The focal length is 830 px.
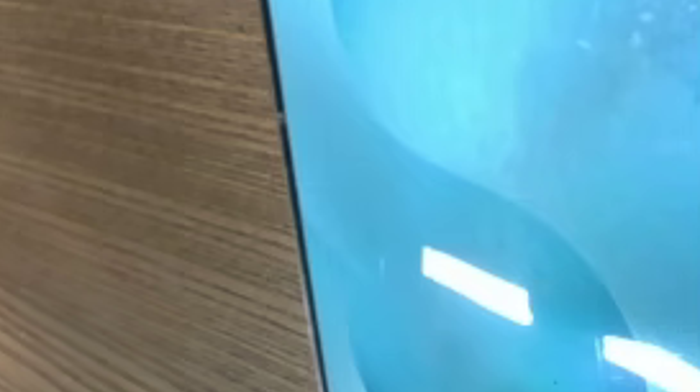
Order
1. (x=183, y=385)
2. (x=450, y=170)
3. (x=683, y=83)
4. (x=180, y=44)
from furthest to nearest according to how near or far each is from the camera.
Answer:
(x=183, y=385) > (x=180, y=44) > (x=450, y=170) > (x=683, y=83)

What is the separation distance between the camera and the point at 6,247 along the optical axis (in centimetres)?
22.6

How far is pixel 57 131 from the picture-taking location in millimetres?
191

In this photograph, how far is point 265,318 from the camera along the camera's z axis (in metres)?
0.158

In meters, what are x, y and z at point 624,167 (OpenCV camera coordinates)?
(0.030, -0.003, 0.089)

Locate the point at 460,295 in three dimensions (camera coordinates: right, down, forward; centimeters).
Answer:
(1.5, 1.4, 11.2)

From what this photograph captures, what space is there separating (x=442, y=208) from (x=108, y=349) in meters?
0.121

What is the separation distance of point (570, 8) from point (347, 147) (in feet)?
0.138

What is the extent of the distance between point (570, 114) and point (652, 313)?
2.5cm

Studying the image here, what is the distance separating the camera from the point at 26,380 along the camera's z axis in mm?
244

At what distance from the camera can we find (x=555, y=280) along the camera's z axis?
10.0 cm

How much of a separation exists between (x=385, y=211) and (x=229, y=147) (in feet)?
0.140

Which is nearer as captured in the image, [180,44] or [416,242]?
[416,242]

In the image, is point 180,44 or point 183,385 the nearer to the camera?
point 180,44

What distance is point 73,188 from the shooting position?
0.193 meters

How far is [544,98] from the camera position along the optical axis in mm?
94

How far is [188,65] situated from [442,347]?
0.226 feet

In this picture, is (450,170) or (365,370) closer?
(450,170)

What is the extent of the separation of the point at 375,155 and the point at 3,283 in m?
0.151

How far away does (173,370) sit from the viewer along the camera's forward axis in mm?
187

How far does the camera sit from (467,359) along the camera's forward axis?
0.114m

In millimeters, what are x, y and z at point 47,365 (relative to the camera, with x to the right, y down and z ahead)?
(-77, 45, 231)

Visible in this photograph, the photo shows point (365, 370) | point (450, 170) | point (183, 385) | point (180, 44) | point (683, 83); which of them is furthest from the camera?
point (183, 385)
